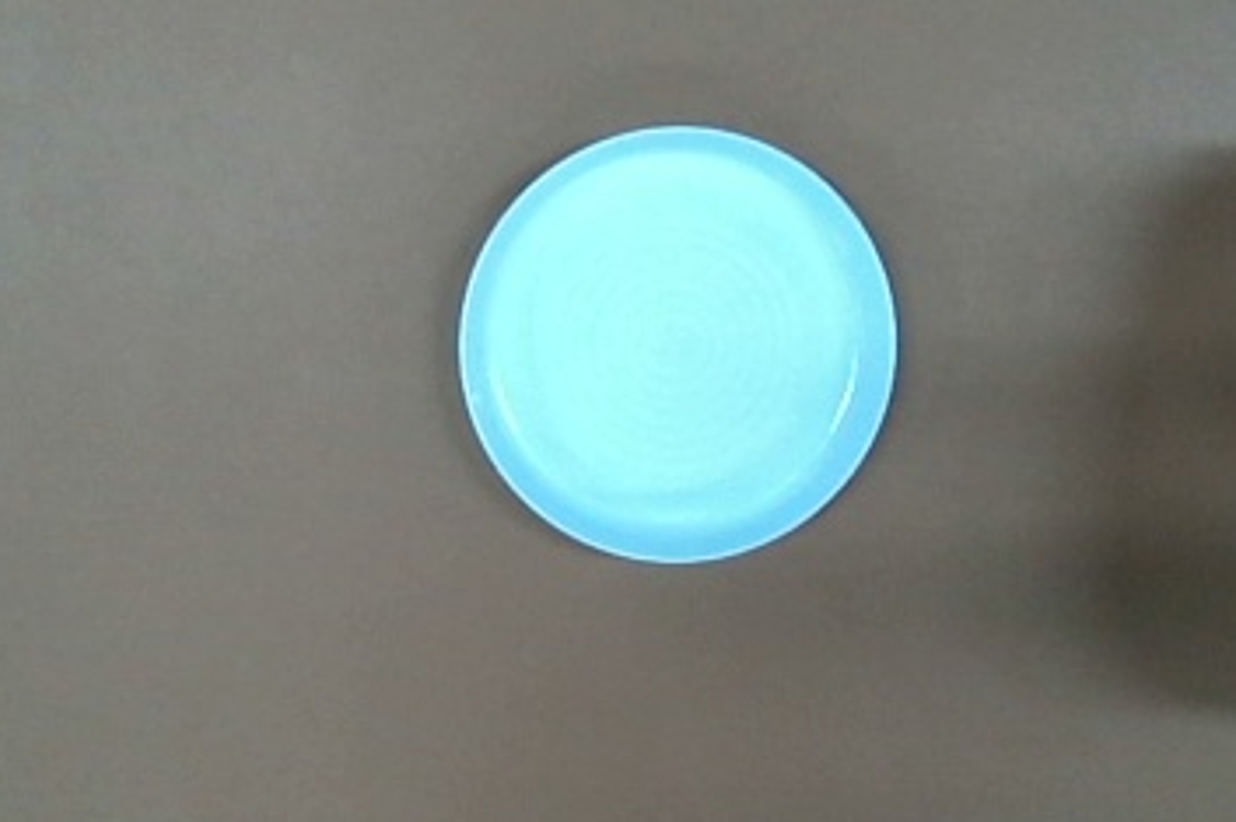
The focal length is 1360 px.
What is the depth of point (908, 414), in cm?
60.4
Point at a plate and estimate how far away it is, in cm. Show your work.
Location: (681, 344)
Endpoints: (480, 443), (874, 246)
Size in the image = √((874 − 480)² + (443 − 246)²) = 441 px
Actual size ≈ 18.8 cm
Distance = focal length × actual size ÷ size in the image = 1360 × 18.8 ÷ 441 = 58.0 cm
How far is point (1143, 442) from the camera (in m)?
0.608
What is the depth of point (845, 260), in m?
0.582
